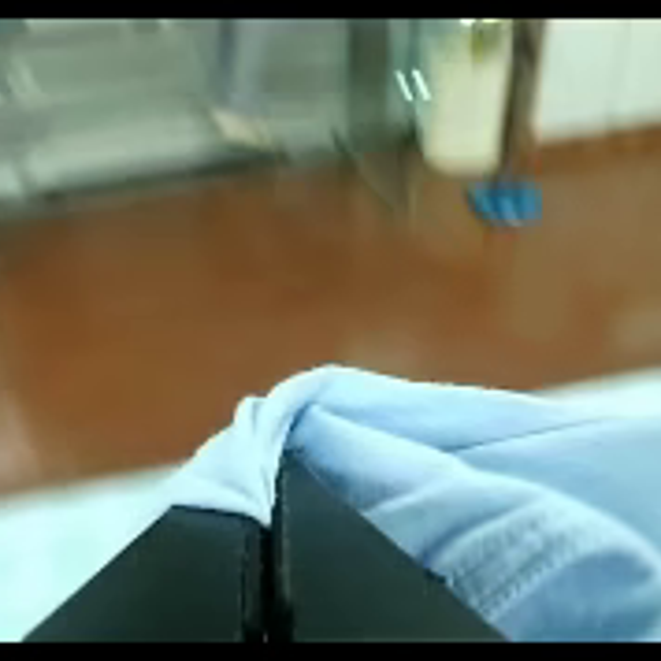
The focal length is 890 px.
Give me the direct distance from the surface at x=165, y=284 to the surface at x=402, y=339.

33.1 centimetres

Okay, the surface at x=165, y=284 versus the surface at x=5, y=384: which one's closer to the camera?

the surface at x=5, y=384

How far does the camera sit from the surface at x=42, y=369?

104.5 centimetres

